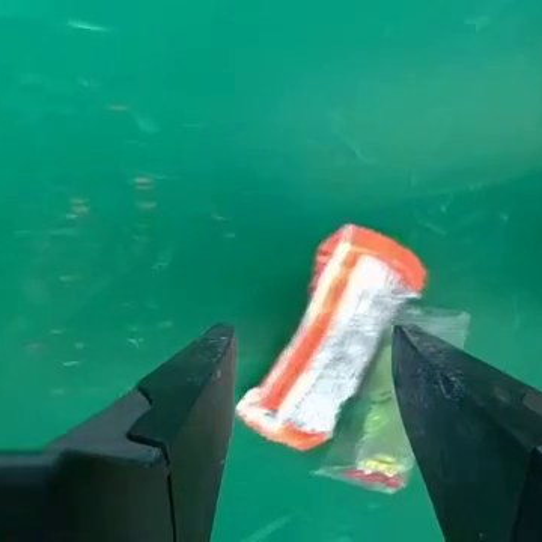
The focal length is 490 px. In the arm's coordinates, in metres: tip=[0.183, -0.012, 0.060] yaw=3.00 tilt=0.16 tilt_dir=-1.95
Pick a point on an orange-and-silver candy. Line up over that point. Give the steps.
Orange-and-silver candy: at (331, 334)
Going straight down, the gripper lands at: (302, 279)
Error right in the image ~ 0.008 m
Error up in the image ~ -0.015 m
Image right, in the arm's axes = (cos(yaw), sin(yaw)) = (cos(3.00), sin(3.00)) = (-0.990, 0.141)
Image up, in the arm's axes = (-sin(yaw), cos(yaw)) = (-0.141, -0.990)
Move = error right * image right + error up * image up = 0.008 * (-0.990, 0.141) + (-0.015) * (-0.141, -0.990) = (-0.006, 0.016) m
Goal = tip + move = (0.183, -0.012) + (-0.006, 0.016) = (0.177, 0.004) m
Distance to move = sqrt((-0.006)**2 + 0.016**2) = 0.017 m
Lined up before the move (within 0.02 m)? 0.017 < 0.02, so yes
